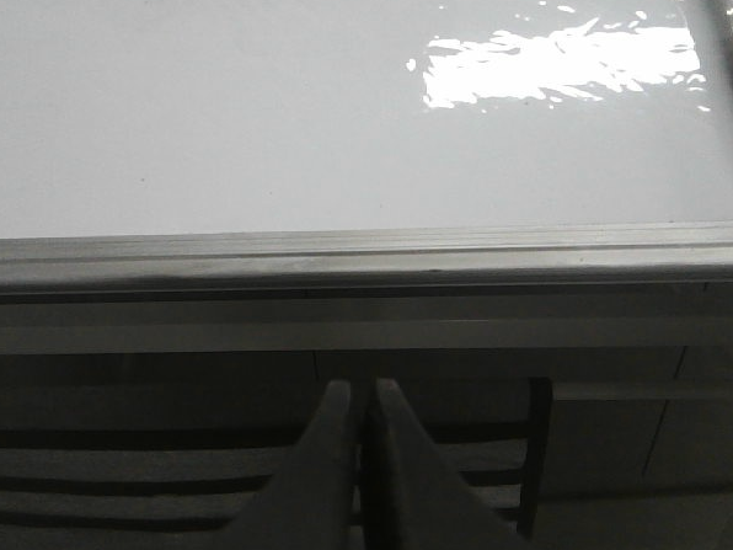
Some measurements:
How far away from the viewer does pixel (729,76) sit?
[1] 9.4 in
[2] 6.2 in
1
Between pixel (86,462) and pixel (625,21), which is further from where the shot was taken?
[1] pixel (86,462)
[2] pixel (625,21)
1
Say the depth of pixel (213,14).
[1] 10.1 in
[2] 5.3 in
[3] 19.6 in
1
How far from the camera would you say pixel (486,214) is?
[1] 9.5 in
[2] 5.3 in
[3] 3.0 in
1
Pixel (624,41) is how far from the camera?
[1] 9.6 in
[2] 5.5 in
1
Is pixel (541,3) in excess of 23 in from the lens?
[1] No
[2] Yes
1
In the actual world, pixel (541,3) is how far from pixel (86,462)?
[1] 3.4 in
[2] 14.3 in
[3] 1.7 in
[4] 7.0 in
2
